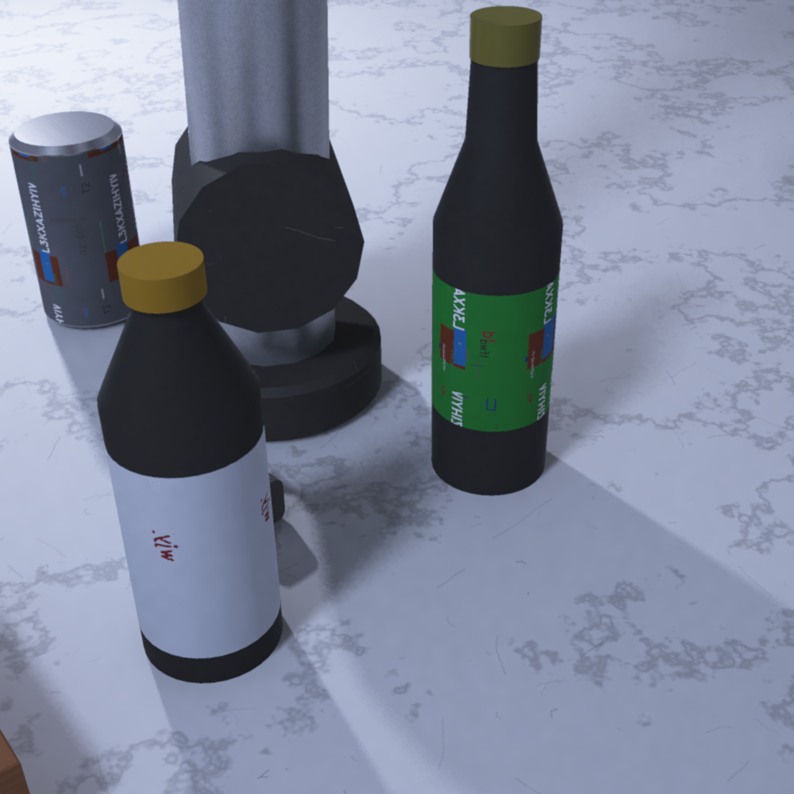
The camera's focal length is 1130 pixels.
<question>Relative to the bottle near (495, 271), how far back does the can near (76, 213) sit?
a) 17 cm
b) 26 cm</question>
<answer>a</answer>
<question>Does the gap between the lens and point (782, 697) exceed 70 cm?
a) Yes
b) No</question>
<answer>b</answer>
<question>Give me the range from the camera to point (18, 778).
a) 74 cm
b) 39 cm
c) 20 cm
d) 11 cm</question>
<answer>b</answer>
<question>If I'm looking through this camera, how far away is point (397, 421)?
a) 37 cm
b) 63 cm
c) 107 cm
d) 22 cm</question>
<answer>b</answer>
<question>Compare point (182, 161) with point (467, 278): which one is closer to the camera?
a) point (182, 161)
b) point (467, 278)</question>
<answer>b</answer>
